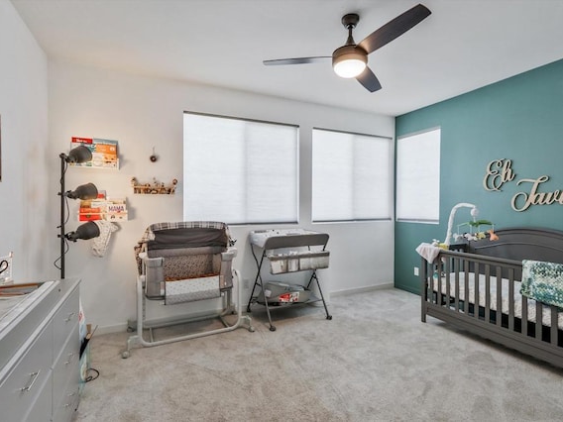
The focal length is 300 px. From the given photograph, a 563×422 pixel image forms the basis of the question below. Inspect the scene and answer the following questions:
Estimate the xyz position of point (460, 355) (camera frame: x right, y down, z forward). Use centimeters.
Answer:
(152, 122, 256)

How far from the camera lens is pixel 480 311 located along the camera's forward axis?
9.67 feet

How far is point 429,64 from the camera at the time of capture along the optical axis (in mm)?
2917

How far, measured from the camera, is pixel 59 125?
2857 mm

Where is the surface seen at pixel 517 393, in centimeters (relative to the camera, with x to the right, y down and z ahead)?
(159, 123, 202)

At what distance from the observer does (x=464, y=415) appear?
1.82m

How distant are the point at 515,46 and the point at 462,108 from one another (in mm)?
1202

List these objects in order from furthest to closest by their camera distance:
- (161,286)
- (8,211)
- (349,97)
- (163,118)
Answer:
(349,97) → (163,118) → (161,286) → (8,211)

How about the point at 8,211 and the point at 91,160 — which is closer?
the point at 8,211

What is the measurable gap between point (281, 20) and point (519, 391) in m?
3.09

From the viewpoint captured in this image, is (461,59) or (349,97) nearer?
(461,59)

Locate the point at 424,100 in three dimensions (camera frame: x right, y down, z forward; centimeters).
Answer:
(186, -144, 393)

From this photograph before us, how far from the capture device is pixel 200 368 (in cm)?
239

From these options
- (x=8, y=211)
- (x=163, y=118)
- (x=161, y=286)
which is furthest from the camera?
(x=163, y=118)

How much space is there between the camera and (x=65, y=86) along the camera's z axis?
2870 mm

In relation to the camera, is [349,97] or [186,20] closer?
[186,20]

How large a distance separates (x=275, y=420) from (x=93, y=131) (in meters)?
2.93

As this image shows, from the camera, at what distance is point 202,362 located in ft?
8.11

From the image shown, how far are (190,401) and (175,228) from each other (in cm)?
158

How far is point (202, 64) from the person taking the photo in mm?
2933

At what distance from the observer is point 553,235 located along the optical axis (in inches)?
111

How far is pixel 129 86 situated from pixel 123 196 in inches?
44.1

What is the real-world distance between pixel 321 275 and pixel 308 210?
869 mm
